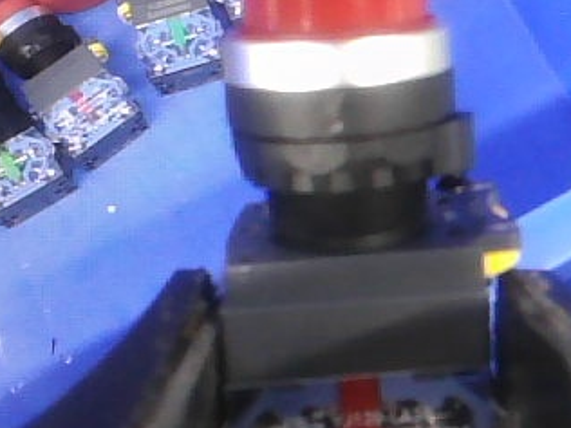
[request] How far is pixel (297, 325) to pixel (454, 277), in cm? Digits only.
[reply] 1.9
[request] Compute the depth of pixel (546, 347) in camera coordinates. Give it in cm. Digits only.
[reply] 9.4
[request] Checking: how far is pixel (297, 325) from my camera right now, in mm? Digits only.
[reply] 104
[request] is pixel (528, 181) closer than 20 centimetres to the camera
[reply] No
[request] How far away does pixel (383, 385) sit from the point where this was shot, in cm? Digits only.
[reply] 10.7
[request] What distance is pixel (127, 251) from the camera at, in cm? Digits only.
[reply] 37.9
